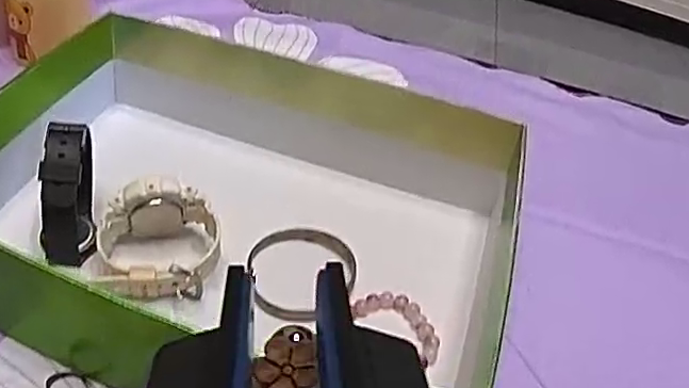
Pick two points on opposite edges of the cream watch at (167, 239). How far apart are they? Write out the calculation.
Real size ~ 6.8 cm
Edges: (98, 234), (219, 243)
Size in pixels = sqrt((219 - 98)**2 + (243 - 234)**2) = 121 px
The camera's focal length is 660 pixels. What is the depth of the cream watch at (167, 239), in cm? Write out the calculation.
Distance = focal length * real size / size in pixels = 660 * 6.8 / 121 = 37.1 cm
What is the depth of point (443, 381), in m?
0.296
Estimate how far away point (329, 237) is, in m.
0.366
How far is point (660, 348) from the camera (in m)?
0.322
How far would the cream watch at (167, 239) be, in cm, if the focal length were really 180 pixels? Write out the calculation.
Distance = focal length * real size / size in pixels = 180 * 6.8 / 121 = 10.1 cm
